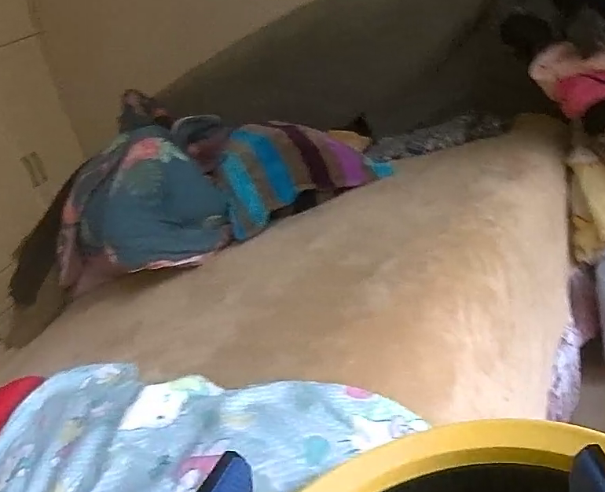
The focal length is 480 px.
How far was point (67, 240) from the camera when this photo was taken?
147.6cm

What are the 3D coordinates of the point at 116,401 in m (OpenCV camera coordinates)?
(-0.236, 0.177, 0.546)

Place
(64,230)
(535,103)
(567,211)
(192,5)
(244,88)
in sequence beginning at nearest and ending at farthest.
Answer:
(567,211)
(535,103)
(64,230)
(244,88)
(192,5)

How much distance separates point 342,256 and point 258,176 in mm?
494

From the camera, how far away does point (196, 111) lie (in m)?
2.07

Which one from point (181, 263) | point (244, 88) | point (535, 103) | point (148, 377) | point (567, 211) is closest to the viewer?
point (148, 377)

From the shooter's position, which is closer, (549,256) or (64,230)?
(549,256)

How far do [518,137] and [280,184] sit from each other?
563 mm

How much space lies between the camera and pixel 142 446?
0.41m

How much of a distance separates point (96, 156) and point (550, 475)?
1484 millimetres

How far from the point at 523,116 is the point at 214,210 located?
865mm

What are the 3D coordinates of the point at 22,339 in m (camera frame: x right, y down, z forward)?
(-1.015, 0.269, 1.499)

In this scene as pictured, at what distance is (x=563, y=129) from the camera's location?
3.535ft

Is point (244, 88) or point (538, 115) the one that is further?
point (244, 88)

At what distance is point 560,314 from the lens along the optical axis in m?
0.69

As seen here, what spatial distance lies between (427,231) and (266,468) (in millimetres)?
455

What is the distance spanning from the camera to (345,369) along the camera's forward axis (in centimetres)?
44.2

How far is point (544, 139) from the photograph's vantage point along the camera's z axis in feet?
3.20

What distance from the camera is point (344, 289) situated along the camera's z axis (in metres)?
0.62

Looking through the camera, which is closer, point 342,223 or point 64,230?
point 342,223

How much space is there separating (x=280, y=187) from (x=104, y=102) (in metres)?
2.15

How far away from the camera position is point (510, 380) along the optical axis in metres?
0.50

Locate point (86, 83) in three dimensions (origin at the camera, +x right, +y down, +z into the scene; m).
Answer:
(-1.408, -1.073, 2.776)
